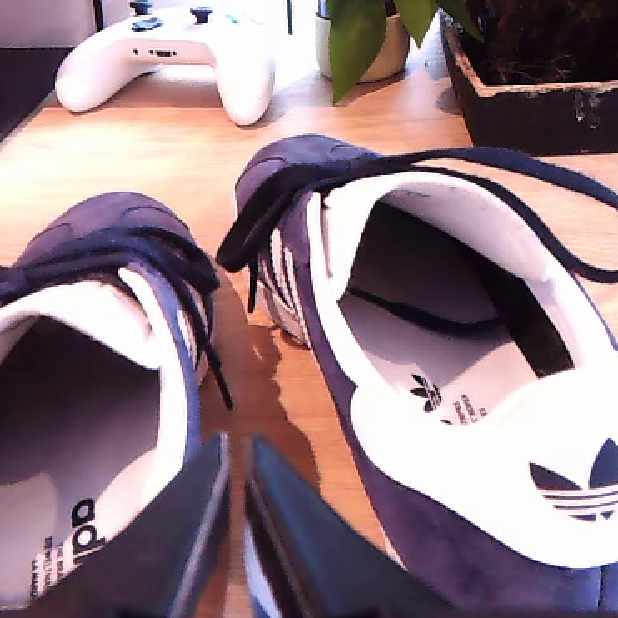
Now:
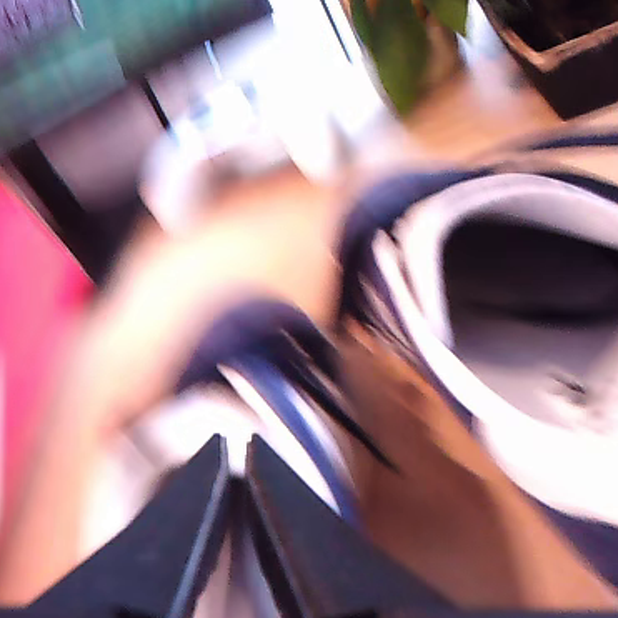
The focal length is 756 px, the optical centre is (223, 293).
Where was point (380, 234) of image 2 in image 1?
[312, 189]
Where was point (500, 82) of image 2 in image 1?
[432, 101]
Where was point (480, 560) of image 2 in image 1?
hidden
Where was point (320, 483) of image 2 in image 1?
[186, 403]
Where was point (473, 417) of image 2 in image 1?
[347, 384]
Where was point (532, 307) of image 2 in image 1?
[410, 307]
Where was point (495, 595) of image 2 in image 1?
hidden
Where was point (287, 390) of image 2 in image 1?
[174, 306]
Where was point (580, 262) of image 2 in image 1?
[466, 281]
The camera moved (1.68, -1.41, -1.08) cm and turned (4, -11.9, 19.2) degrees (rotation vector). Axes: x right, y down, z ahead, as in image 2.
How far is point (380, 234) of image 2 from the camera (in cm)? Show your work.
In image 1: (312, 189)
Lens distortion: small
Corrected for the turn = (312, 189) rotated by (-4, 11.9, -19.2) degrees = (441, 187)
Disparity in x = 441 - 380 = 61 px
Pixels from centre = 441 - 223 = 218 px
Depth = (focal length · move right - pixels from centre · move ahead) / disparity = (756 · 1.68 - 218 · (-1.08)) / 61 = (1270.08 - (-235.44)) / 61 = 1505.52 / 61 = 24.7 cm
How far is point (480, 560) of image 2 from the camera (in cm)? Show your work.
In image 1: hidden, so can't triangulate
Depth ≈ 25.1 cm
